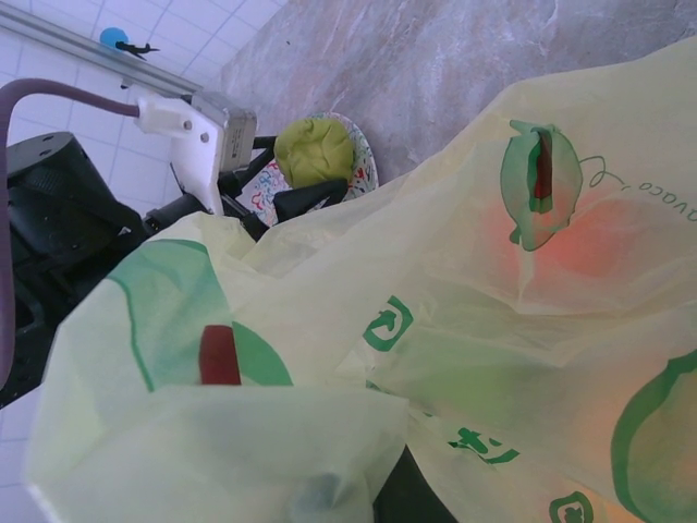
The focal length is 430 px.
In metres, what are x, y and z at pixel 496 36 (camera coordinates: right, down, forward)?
(0.096, -0.151, 0.283)

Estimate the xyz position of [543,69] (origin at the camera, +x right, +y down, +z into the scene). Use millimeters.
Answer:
(113, -114, 250)

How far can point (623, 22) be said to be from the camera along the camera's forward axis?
21.8 cm

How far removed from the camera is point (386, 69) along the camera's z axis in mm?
373

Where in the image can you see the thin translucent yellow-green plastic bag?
(457,274)

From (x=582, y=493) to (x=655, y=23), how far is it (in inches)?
8.65

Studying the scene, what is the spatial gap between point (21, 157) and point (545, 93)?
28.8 cm

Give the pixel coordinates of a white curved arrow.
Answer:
[387, 323]

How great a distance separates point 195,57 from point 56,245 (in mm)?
646

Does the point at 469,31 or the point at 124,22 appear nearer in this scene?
the point at 469,31

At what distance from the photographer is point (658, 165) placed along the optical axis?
186 mm

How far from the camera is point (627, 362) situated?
0.573ft

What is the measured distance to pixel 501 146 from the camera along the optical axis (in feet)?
0.67

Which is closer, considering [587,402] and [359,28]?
[587,402]

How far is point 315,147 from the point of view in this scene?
1.123ft

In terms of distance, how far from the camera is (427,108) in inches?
12.74

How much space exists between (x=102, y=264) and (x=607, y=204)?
284 millimetres

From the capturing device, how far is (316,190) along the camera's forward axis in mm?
321

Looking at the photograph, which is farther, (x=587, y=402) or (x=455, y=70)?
(x=455, y=70)
